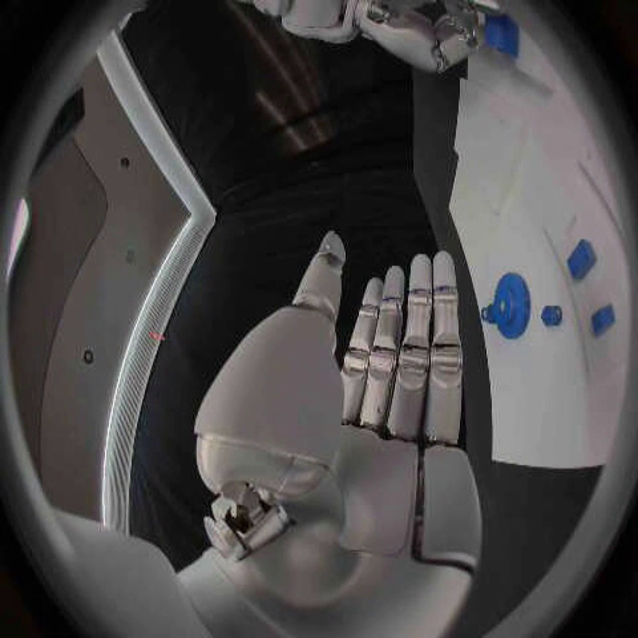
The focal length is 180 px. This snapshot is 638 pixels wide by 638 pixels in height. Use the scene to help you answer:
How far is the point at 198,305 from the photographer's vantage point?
1.13 metres

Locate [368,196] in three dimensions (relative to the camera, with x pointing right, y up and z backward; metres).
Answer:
(0.298, 0.614, -1.001)

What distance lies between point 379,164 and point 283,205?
0.72 metres

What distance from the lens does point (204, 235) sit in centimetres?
141.5

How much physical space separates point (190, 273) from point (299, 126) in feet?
4.17

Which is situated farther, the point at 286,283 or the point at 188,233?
the point at 188,233

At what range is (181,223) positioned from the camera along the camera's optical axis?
121.5 centimetres

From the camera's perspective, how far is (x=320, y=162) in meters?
1.11

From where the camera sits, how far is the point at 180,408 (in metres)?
0.89

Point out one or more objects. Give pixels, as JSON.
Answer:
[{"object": "board", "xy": [532, 386]}]

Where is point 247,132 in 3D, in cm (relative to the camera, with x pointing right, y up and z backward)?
(-52.2, 107.3, -96.8)

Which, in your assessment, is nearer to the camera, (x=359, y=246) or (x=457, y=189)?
(x=457, y=189)

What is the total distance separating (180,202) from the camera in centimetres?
117.5

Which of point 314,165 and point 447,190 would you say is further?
point 314,165

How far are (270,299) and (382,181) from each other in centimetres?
93.1

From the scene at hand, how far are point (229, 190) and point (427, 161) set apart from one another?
63.43 inches

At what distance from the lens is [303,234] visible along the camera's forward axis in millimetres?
1033

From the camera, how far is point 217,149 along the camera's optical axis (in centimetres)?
107.0
